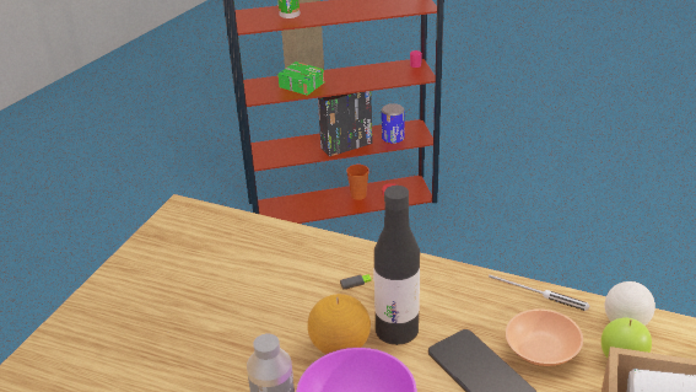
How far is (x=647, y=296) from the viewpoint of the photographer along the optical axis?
114.1cm

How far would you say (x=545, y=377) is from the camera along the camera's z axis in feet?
3.64

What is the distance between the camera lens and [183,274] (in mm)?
1308

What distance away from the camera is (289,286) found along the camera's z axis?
50.25 inches

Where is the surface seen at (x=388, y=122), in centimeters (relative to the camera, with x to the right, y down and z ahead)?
(12.9, -23.4, 277.0)

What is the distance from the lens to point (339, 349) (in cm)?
112.0

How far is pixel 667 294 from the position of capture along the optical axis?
2.52 m

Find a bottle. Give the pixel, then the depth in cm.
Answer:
(397, 273), 109.7 cm

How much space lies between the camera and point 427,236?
2790mm

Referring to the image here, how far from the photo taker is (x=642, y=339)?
1086 millimetres

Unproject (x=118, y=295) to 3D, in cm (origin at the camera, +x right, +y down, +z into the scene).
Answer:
(-33.0, 14.4, 127.6)
